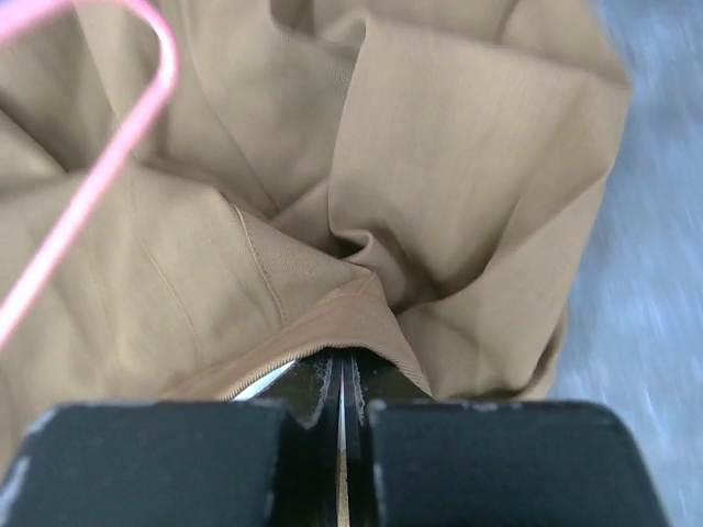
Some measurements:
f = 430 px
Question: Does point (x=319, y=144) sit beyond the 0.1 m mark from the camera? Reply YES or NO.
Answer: YES.

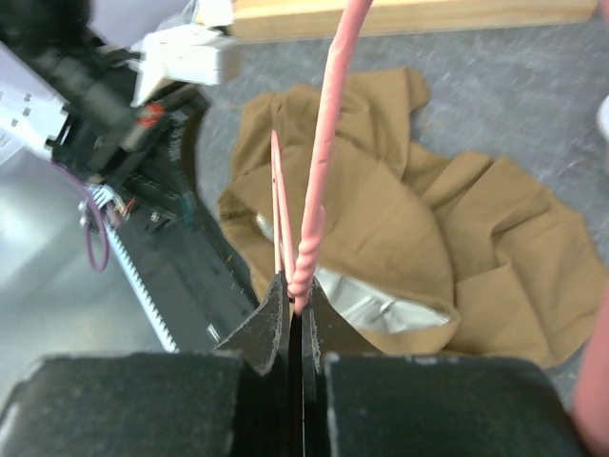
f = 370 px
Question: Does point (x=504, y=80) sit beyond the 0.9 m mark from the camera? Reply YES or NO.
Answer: NO.

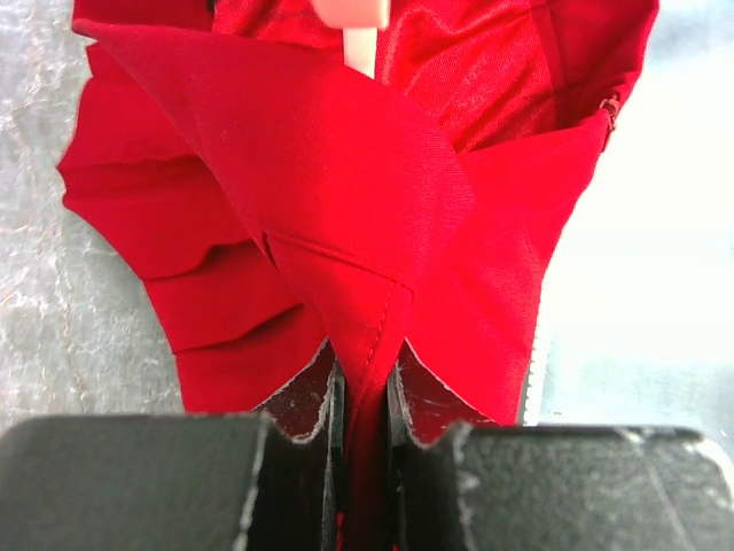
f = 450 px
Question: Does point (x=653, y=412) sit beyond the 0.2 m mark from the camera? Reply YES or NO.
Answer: YES.

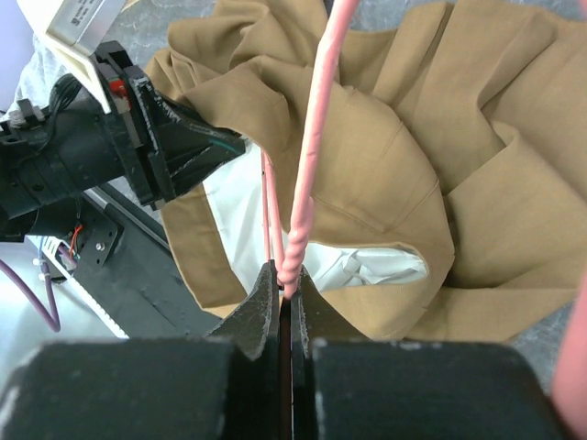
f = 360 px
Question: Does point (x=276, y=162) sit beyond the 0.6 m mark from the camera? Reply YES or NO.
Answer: NO.

